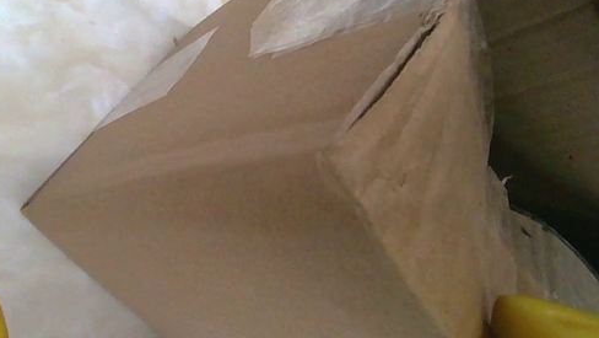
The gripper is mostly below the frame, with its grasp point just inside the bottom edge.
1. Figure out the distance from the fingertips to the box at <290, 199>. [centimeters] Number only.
3.1
